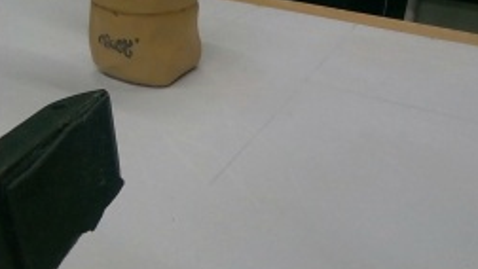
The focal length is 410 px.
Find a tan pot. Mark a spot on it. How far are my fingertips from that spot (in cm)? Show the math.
Where the fingertips would meet: at (316, 116), depth ≈ 11.2 cm
Tan pot: at (143, 19), depth ≈ 28.4 cm
Forward = object depth - fingertip depth = 28.4 - 11.2 = 17.2 cm
Right of the fingertips ≈ -10.6 cm
Down from the fingertips ≈ -5.7 cm
Distance = √(forward² + right² + down²) = √(17.2² + (-10.6)² + (-5.7)²) = 21.0 cm
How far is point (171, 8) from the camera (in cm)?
28.7
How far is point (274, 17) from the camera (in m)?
0.461
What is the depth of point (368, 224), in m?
0.201
